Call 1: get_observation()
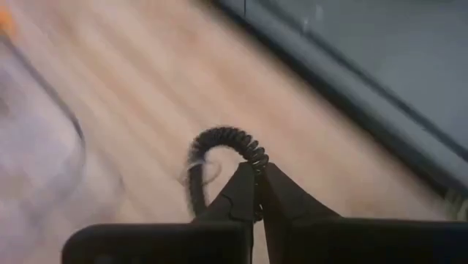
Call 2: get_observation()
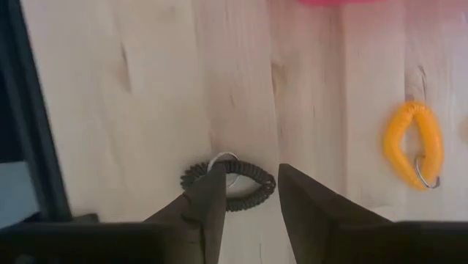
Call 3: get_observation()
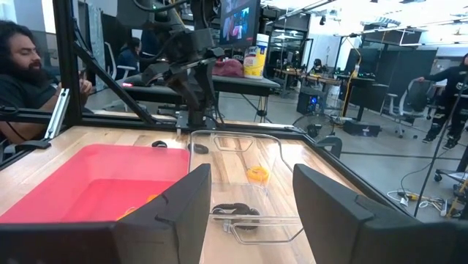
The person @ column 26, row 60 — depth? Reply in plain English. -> Looks like 1194 mm.
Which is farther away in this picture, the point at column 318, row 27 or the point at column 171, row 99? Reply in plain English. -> The point at column 318, row 27, I'd say.
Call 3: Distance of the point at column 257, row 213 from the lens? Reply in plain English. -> That's 399 mm.
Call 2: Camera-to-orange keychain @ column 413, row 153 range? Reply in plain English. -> 177 mm.
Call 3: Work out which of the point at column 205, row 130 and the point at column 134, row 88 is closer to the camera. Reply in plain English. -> The point at column 205, row 130 is in front.
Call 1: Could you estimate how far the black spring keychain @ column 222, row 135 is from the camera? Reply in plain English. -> The depth is 121 mm.
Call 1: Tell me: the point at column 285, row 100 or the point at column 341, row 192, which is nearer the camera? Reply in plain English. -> I'd say the point at column 341, row 192.
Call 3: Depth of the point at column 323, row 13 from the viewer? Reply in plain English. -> Depth: 5036 mm.
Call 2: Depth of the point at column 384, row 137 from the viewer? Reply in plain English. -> Close to 173 mm.
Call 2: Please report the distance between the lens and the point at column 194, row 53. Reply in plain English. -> Its depth is about 159 mm.
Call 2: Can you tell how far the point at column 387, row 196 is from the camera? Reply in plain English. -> Roughly 185 mm.
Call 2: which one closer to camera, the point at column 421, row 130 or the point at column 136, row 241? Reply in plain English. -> The point at column 136, row 241 is closer to the camera.
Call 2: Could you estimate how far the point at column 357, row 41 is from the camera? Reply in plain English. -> Around 163 mm.
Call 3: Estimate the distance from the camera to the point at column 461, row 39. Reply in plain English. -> Somewhere near 4267 mm.
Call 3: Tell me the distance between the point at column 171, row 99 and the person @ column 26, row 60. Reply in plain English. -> Roughly 813 mm.
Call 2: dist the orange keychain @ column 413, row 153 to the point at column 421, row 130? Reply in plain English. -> roughly 19 mm
